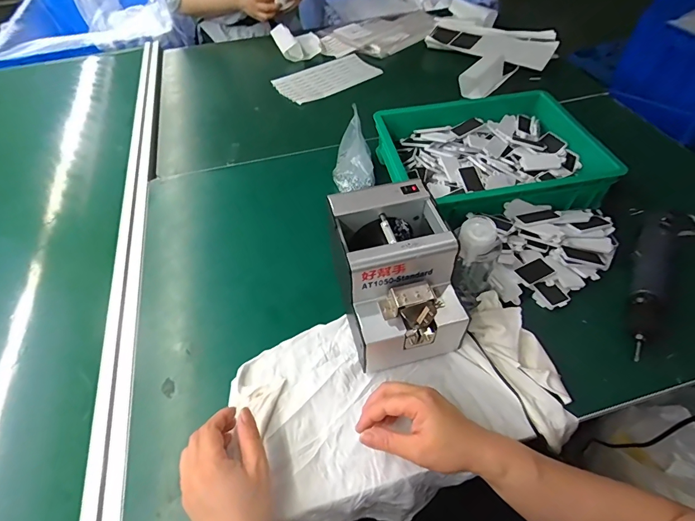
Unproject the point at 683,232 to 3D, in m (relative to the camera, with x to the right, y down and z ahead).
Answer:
(0.512, -0.042, 0.589)

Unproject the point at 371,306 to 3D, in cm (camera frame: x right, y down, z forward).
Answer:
(2.8, 5.4, 44.9)

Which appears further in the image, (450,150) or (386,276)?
(450,150)

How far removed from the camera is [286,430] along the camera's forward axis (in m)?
0.442

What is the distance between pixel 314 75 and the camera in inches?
37.52

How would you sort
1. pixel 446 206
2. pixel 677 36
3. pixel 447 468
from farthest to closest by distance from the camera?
1. pixel 677 36
2. pixel 446 206
3. pixel 447 468

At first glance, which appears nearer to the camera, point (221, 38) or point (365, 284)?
point (365, 284)

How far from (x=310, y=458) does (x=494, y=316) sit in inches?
10.75

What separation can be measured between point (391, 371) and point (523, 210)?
334 millimetres

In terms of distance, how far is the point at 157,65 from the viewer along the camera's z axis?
3.289 feet

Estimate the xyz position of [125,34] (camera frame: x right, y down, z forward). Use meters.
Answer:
(-0.660, -0.674, 1.153)

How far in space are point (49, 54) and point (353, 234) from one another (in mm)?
1190

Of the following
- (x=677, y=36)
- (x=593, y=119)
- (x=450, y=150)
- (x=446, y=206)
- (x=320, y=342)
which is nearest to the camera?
(x=320, y=342)

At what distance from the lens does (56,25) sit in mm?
1474

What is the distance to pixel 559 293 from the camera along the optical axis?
21.04 inches

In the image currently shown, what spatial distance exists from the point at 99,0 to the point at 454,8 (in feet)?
4.348

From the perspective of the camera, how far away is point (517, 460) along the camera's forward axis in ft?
1.253

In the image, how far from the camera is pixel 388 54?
992 mm

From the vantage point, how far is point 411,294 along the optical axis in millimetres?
433

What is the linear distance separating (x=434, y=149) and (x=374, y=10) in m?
1.231

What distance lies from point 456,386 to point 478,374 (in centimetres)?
3.1

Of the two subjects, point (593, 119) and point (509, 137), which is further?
point (593, 119)

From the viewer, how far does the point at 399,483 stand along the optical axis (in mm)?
414
